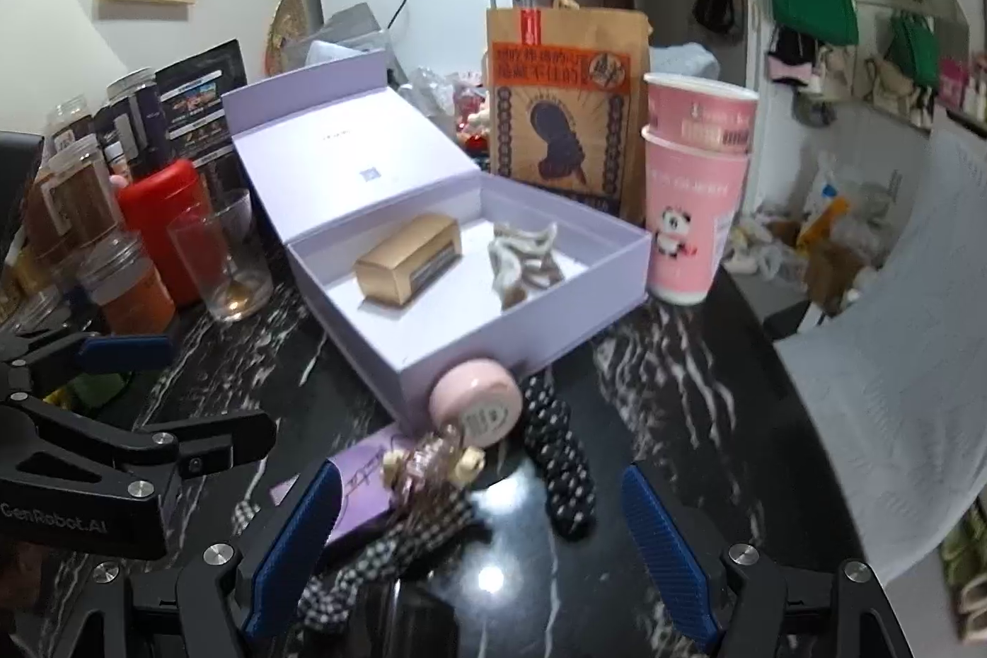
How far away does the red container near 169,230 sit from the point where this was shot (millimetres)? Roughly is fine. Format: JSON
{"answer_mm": 305}
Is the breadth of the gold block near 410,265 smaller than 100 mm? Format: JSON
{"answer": true}
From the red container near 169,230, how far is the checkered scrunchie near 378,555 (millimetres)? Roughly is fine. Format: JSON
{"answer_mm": 330}
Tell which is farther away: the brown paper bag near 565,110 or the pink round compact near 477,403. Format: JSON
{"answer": "brown paper bag"}
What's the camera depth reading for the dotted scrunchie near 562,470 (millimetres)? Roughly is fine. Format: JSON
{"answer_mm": 203}
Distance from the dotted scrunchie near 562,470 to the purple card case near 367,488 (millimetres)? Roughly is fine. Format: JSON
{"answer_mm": 100}
